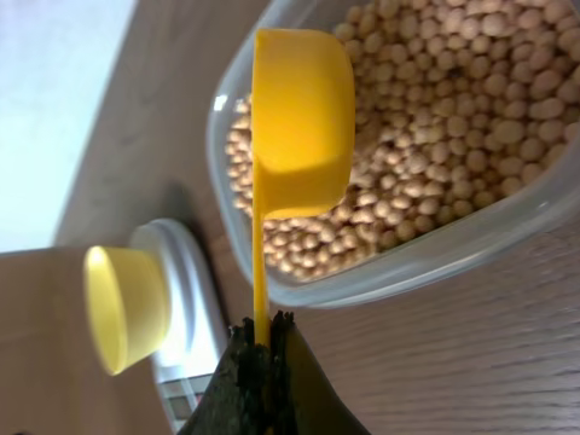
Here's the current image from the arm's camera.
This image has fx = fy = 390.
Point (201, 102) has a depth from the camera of 352 millimetres.
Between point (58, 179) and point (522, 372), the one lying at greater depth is point (58, 179).
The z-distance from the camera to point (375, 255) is 152 millimetres.
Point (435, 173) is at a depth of 138 millimetres.
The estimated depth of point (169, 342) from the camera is 349 millimetres.
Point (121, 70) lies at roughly 500 millimetres from the camera.
